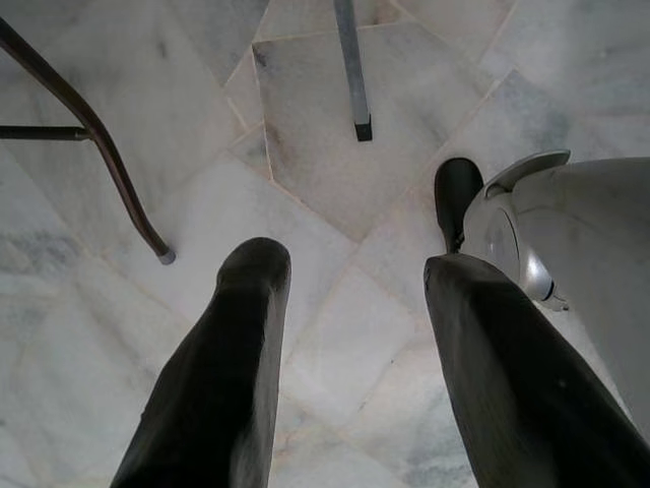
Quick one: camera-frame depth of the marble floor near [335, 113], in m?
Its depth is about 0.615 metres.
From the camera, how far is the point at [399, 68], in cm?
Looks like 59.2 centimetres.
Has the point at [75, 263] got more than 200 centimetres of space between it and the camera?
no
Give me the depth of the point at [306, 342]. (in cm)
It's 68.5 centimetres away.
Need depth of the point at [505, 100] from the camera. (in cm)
Close to 58.0 centimetres.
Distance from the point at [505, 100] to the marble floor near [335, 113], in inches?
About 9.5 inches.
